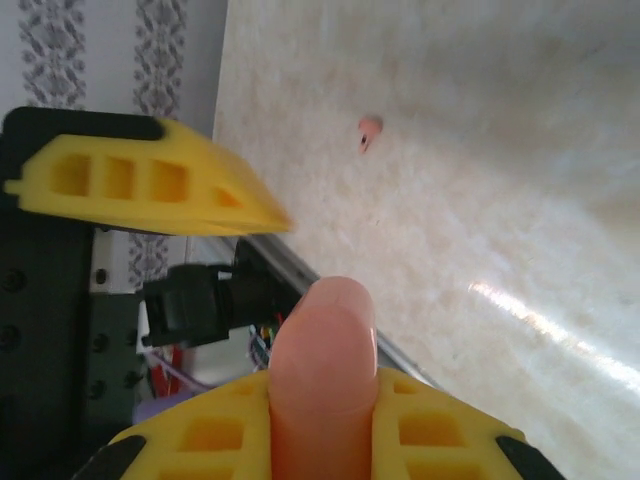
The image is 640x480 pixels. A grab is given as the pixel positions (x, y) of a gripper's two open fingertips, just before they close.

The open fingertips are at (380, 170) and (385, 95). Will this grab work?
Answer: No

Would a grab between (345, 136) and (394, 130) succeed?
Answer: No

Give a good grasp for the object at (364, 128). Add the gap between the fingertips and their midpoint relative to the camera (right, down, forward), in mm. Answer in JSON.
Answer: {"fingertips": [[364, 98], [379, 162]], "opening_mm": 59, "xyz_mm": [44, -97, 335]}

